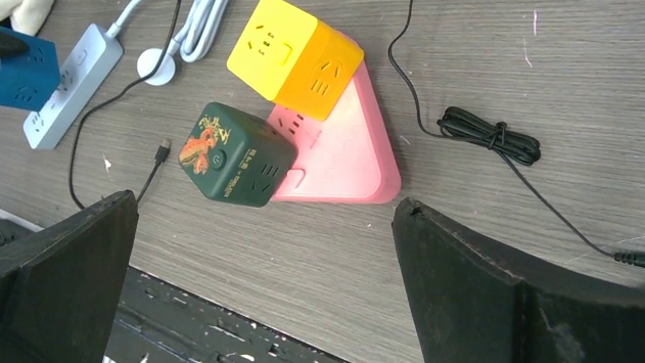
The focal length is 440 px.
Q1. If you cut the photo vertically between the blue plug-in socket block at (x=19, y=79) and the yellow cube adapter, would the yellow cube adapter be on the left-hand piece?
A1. No.

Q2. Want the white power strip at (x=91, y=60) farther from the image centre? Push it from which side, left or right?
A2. Right.

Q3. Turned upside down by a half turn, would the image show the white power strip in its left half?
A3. No.

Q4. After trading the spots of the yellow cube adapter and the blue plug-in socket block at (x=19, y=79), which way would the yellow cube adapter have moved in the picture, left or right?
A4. Left.

